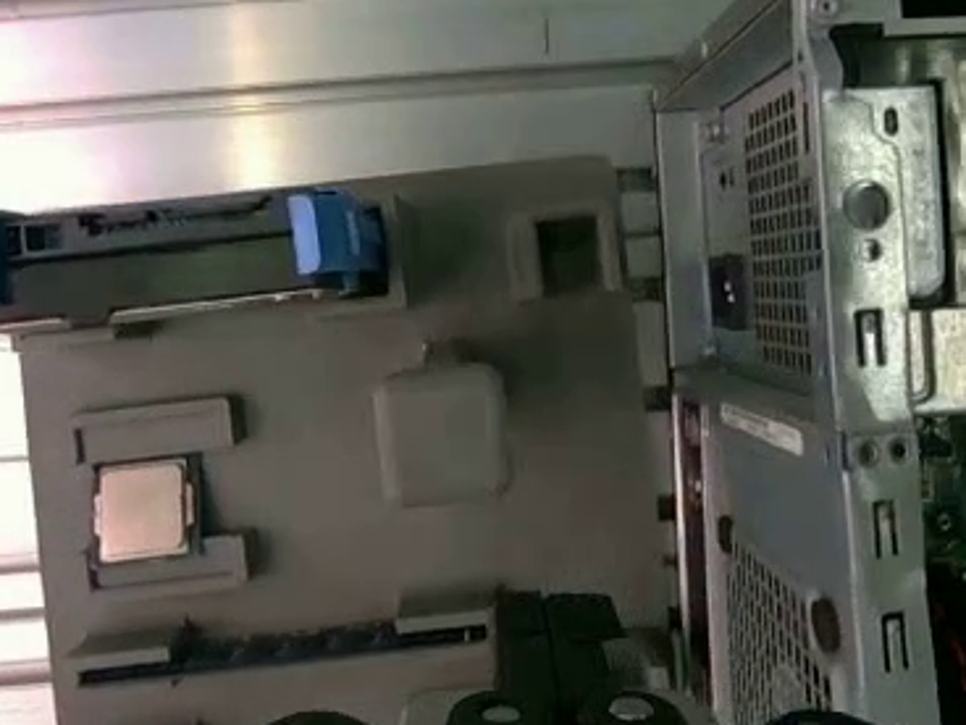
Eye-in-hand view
grip width for the small chip located at column 145, row 503: 3.3 centimeters
